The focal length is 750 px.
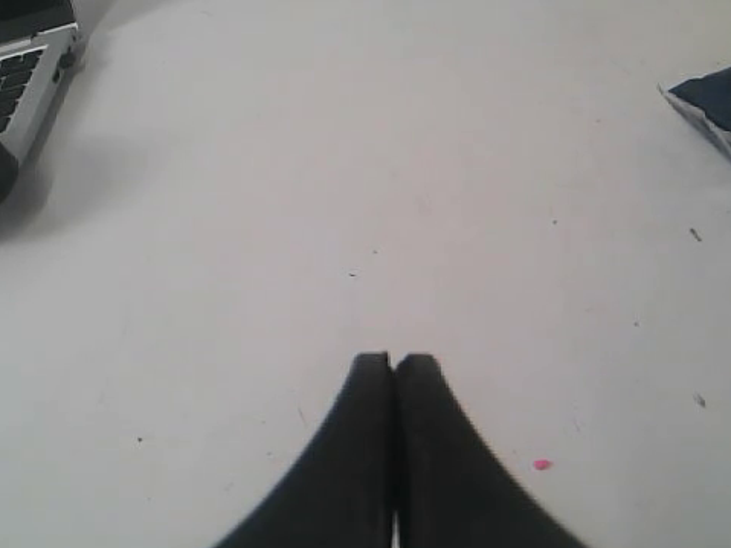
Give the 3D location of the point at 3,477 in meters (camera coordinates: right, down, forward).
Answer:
(-0.134, 0.075, 0.294)

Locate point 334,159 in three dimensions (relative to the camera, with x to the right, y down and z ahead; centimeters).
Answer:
(-1.6, -5.9, 38.3)

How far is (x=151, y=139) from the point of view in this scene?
0.44 meters

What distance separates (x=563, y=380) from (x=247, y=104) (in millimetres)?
270

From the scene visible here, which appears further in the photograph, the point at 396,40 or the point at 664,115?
the point at 396,40

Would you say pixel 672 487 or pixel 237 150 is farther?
pixel 237 150

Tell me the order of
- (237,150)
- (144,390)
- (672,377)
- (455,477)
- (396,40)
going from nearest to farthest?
(455,477) → (672,377) → (144,390) → (237,150) → (396,40)

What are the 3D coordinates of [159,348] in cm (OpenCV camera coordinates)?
(-8.6, 3.1, 32.0)

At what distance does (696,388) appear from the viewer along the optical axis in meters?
0.24

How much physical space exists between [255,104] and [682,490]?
1.036 ft

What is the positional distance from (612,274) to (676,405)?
0.197ft

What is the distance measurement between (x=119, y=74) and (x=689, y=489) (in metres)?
0.44

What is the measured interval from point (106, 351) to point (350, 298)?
10.7 centimetres

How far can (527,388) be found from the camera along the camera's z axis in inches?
10.19

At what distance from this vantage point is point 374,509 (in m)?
0.08

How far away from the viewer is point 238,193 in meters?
0.38

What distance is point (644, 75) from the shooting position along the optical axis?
367 mm

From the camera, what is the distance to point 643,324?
0.27 metres

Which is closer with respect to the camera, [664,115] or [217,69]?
[664,115]

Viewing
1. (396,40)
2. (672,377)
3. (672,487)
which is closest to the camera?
(672,487)

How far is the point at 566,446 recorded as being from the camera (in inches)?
9.47

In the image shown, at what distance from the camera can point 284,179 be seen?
1.254 feet

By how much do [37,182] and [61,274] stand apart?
3.80 inches
